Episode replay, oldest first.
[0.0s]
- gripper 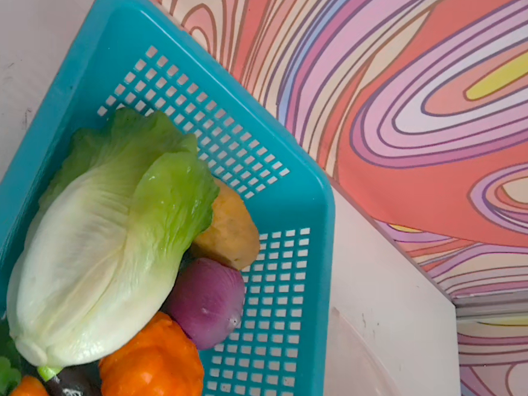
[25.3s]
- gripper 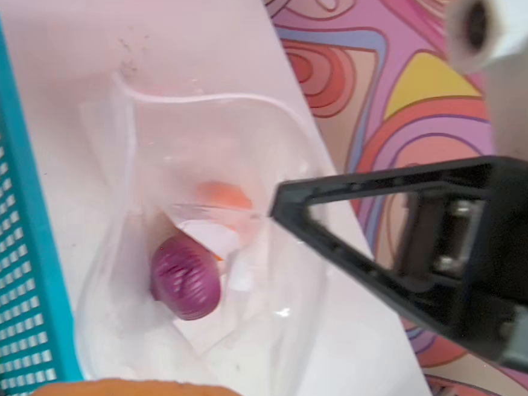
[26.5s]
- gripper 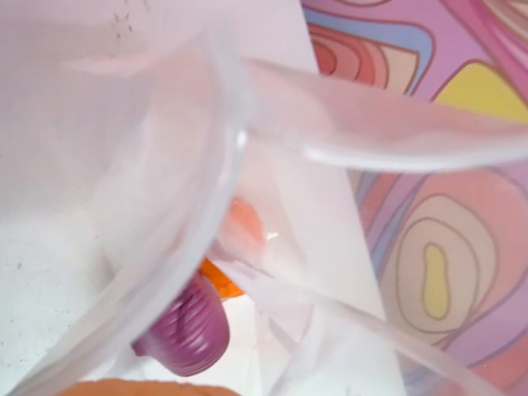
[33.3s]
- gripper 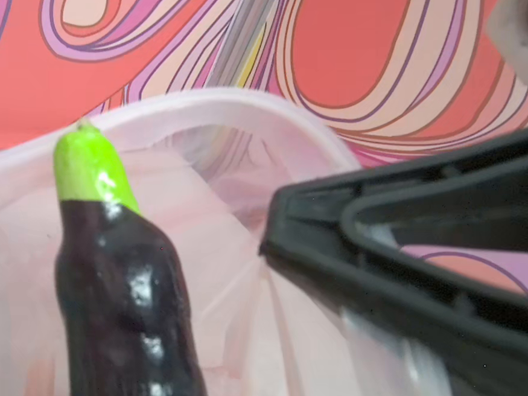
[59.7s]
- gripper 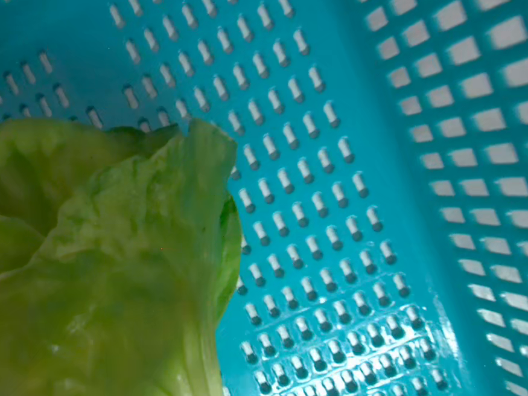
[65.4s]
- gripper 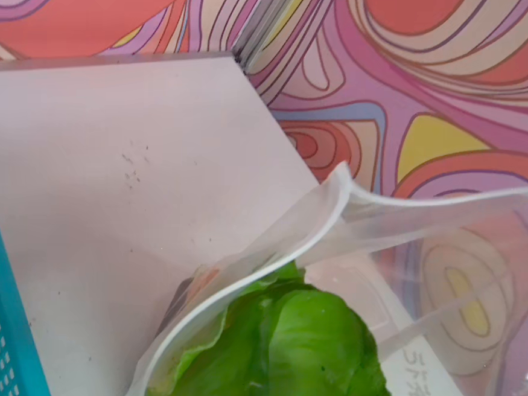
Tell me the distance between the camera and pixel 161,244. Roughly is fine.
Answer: About 46 centimeters
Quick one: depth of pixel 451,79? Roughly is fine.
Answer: About 62 centimeters
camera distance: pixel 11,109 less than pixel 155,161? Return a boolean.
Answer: True
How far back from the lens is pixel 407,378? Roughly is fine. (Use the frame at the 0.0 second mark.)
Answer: About 66 centimeters
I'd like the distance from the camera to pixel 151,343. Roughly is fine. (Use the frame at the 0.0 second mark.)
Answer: About 27 centimeters
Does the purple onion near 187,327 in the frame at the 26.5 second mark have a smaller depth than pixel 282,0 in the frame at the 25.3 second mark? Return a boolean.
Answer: True
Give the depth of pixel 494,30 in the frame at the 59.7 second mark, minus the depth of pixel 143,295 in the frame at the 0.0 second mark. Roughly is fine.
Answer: -11 centimeters
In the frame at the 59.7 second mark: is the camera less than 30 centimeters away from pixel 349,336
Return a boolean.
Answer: True
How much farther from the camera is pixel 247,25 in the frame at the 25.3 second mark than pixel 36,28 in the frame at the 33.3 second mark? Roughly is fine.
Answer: 19 centimeters
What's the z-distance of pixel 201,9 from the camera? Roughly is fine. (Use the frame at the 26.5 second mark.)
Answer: About 43 centimeters
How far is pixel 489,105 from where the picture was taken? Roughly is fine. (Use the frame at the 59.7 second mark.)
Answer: About 15 centimeters
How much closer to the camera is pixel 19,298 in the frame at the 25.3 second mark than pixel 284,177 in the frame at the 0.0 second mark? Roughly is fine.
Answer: 17 centimeters
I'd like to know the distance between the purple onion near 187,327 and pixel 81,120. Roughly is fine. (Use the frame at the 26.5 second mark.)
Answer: About 16 centimeters
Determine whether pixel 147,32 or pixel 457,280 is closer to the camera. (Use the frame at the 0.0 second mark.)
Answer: Pixel 147,32
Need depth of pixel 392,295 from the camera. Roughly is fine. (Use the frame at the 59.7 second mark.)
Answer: About 20 centimeters
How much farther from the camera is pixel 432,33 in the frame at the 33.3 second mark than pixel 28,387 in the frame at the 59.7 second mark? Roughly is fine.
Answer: 45 centimeters
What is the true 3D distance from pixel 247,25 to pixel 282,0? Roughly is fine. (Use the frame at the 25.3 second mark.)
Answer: About 14 centimeters
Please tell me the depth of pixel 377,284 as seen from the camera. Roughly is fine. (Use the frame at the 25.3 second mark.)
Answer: About 18 centimeters
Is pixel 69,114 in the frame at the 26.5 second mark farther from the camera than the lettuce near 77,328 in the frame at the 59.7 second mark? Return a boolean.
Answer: True
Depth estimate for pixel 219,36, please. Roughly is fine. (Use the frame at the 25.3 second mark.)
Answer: About 59 centimeters
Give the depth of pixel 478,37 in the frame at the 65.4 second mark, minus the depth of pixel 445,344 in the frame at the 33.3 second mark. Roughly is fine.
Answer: 53 centimeters
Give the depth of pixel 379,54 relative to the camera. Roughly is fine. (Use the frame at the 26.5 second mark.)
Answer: About 61 centimeters
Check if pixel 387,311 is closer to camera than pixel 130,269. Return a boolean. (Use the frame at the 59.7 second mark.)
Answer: False
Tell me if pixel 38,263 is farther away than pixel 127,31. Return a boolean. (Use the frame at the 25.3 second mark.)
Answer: False
